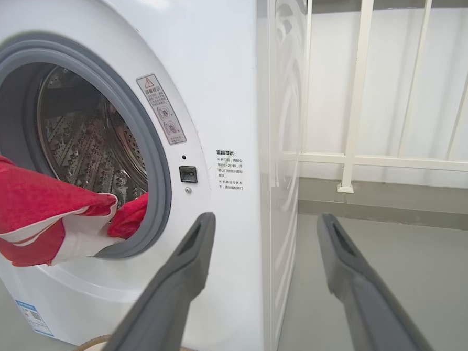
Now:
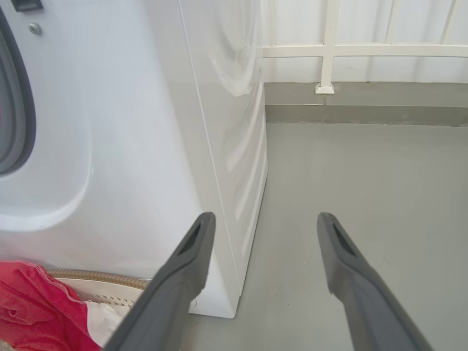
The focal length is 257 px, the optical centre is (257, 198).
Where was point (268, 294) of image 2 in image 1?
out of view
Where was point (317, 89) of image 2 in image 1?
[338, 188]
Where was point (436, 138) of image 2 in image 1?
[448, 239]
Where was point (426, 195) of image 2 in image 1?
[439, 295]
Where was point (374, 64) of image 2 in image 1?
[389, 170]
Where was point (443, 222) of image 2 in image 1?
[455, 323]
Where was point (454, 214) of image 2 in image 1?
[466, 316]
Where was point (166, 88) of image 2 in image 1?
[259, 231]
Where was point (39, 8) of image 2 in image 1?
[195, 182]
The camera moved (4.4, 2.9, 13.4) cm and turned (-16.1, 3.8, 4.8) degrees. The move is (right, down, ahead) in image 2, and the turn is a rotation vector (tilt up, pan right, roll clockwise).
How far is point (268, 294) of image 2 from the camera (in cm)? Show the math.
Same point in image 1: out of view, so can't triangulate
Estimated depth ≈ 48.6 cm
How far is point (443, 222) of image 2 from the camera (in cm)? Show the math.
Same point in image 1: (455, 323)
Lens distortion: too large to triangulate
Estimated depth ≈ 58.7 cm
